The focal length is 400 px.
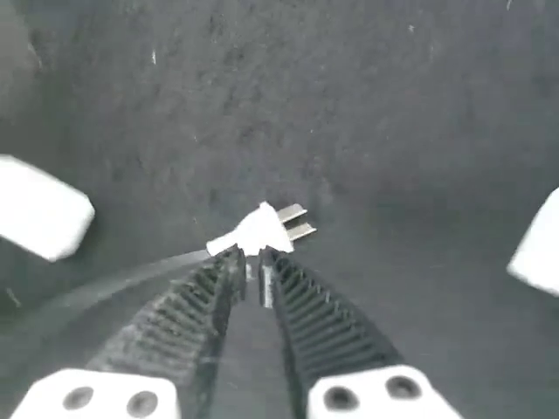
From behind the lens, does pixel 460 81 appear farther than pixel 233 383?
No

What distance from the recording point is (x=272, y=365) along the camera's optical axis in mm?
216

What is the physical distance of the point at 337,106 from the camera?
19.5 cm

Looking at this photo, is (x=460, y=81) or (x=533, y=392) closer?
(x=460, y=81)

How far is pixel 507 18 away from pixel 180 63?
15.8 centimetres

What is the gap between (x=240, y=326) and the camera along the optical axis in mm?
212

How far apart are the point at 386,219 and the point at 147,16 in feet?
0.501

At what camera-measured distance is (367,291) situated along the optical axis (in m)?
0.210

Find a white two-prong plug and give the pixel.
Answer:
(263,228)

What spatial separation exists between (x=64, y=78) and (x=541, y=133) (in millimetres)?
236

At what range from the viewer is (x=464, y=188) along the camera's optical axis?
0.666 ft

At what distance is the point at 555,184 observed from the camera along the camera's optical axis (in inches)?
8.01

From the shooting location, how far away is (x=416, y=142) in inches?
7.82

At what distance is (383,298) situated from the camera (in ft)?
0.693

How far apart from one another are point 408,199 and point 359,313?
4.80 inches

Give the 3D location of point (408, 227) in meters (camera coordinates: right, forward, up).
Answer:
(0.069, 0.205, -0.013)

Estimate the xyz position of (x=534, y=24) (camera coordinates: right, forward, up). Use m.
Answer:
(0.125, 0.190, 0.086)
